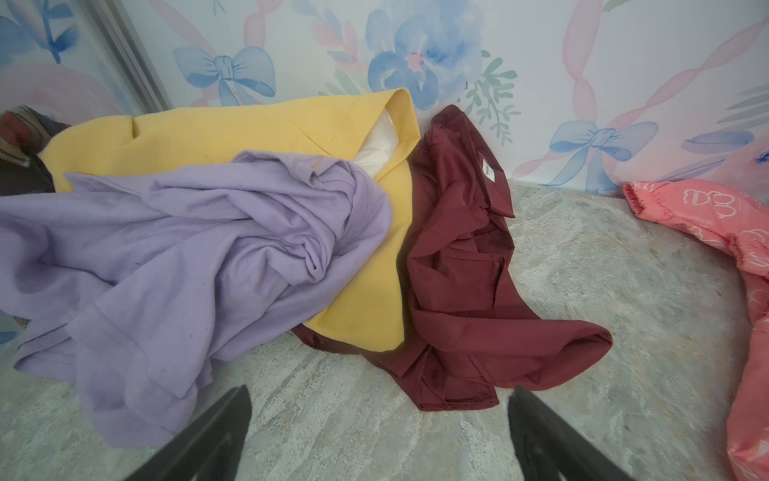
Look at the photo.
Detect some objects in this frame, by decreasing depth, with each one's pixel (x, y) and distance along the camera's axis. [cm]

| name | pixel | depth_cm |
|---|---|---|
| yellow cloth | [367, 314] | 24.3 |
| dark red cloth | [470, 332] | 23.6 |
| lavender cloth | [129, 287] | 20.5 |

